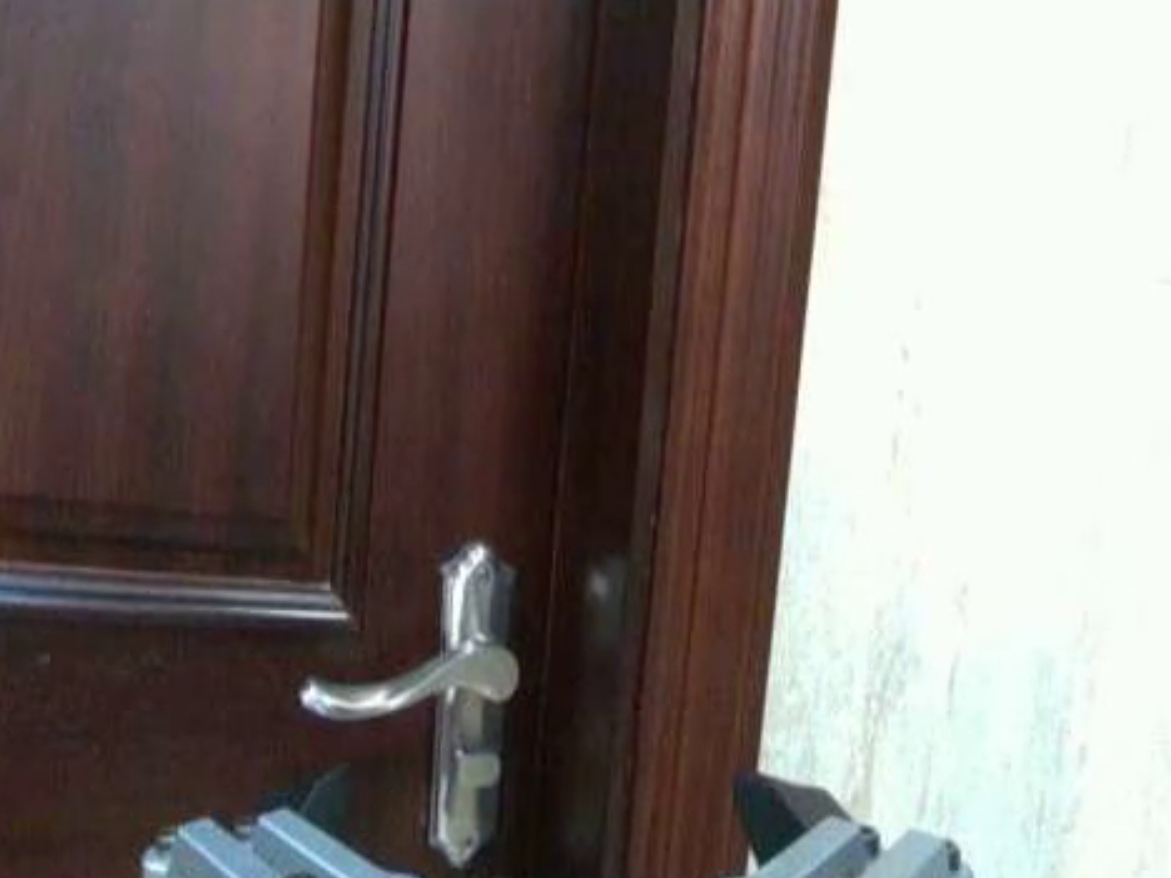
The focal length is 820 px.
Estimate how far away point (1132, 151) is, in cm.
49.5
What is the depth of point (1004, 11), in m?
0.46
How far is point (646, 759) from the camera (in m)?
0.41
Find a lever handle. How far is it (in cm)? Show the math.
Location: (481, 671)
Endpoints: (300, 696), (516, 667)
Size in the image = sqrt((516 - 300)^2 + (696 - 667)^2) = 218 px
Physical size ≈ 11.9 cm
Distance = focal length * physical size / size in the image = 820 * 11.9 / 218 = 44.8 cm
